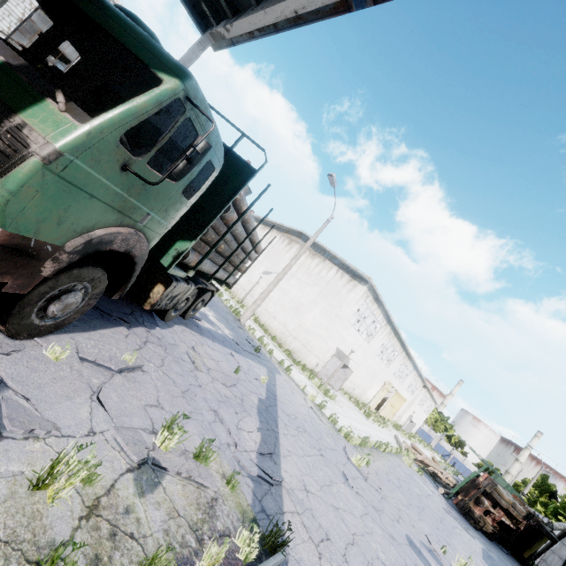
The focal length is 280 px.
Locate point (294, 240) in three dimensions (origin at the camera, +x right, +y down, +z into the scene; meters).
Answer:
(1.13, -3.99, 26.88)

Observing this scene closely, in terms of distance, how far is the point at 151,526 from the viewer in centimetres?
277

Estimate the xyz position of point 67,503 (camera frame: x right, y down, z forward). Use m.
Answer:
(-1.84, 1.88, 2.41)

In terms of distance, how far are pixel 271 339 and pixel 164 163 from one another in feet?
59.0

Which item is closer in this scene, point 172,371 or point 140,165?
point 140,165

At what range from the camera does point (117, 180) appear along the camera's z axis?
2.91m

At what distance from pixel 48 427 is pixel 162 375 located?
2.56 metres

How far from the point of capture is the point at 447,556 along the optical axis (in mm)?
8578

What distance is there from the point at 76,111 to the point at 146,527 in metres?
3.86

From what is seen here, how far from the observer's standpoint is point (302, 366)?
65.8ft

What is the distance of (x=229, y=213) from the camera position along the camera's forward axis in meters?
5.46

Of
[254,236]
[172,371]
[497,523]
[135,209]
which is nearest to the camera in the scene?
[135,209]

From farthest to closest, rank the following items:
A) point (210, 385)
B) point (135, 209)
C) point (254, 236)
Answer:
point (254, 236) → point (210, 385) → point (135, 209)

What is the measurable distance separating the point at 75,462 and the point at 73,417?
36.9 inches

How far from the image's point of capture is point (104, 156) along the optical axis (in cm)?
259

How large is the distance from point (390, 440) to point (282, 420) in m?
19.1

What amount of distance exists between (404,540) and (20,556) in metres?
8.56

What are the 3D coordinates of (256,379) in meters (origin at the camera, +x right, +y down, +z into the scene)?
(-0.92, 3.29, 9.62)

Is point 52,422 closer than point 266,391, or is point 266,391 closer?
point 52,422

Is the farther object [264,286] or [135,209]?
[264,286]

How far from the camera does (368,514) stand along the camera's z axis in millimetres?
6930

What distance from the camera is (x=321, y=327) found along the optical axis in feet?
68.4

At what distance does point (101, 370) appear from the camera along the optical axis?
165 inches
